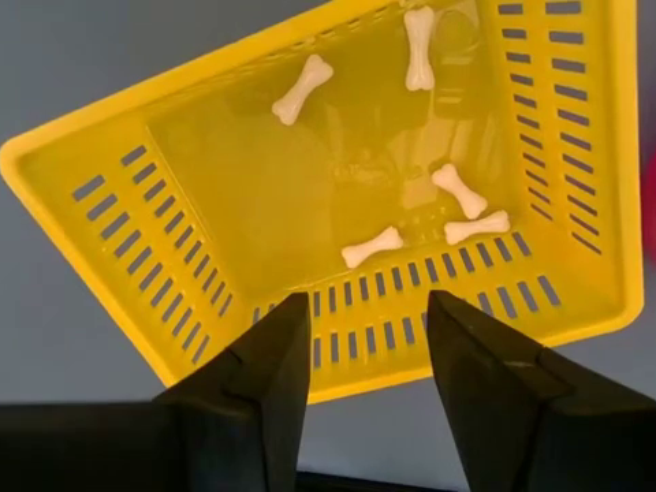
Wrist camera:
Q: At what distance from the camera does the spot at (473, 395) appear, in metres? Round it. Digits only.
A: 0.08
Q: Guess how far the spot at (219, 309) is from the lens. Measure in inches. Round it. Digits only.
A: 7
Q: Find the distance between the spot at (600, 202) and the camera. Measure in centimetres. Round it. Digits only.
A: 12
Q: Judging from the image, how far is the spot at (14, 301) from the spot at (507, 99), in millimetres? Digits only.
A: 226
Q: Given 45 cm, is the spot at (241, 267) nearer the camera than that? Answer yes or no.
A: yes
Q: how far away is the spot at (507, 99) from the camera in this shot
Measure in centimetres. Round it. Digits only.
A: 15
